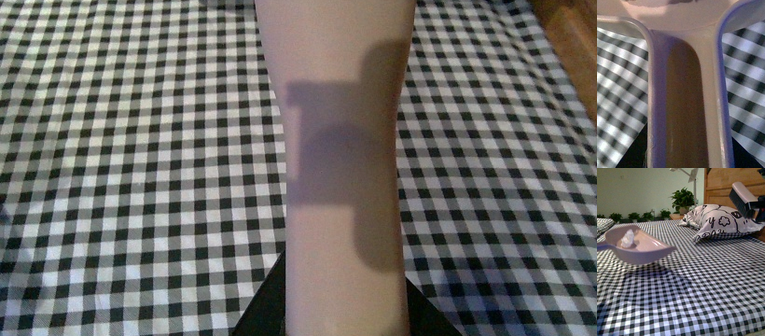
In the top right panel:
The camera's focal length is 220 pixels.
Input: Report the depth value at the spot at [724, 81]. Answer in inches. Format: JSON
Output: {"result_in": 3.2}
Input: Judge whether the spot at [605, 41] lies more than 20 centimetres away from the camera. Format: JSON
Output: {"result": true}
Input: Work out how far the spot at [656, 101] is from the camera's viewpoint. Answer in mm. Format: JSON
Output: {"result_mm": 80}
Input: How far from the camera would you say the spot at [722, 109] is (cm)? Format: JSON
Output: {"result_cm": 7.6}
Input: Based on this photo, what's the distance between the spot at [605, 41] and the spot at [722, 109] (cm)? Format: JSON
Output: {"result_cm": 22.2}
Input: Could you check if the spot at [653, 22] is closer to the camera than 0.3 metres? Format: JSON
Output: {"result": true}
